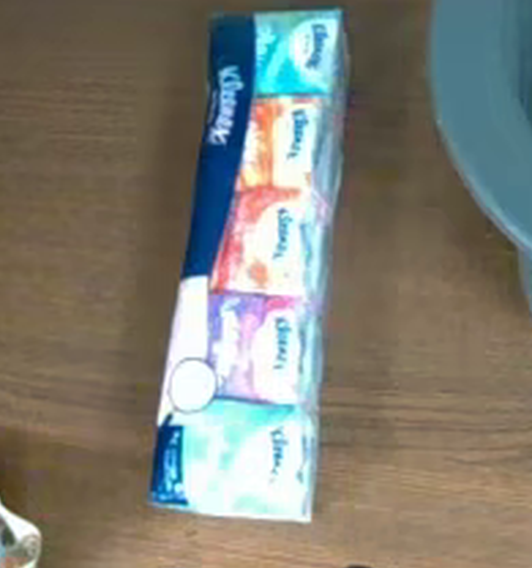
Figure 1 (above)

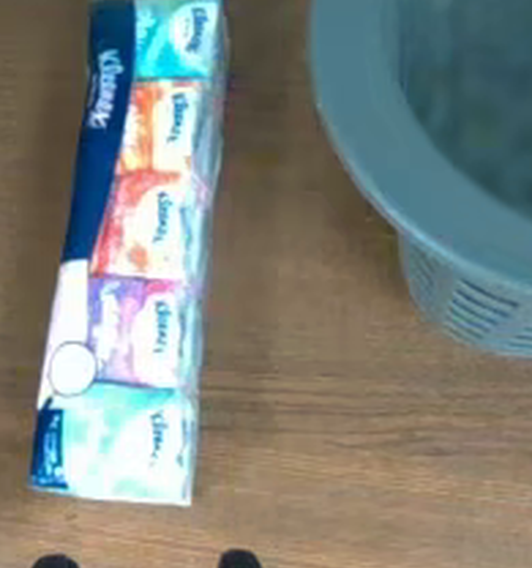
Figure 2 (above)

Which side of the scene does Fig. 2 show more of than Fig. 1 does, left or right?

right

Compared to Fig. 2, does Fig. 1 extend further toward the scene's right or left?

left

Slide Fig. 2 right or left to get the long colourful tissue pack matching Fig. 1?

right

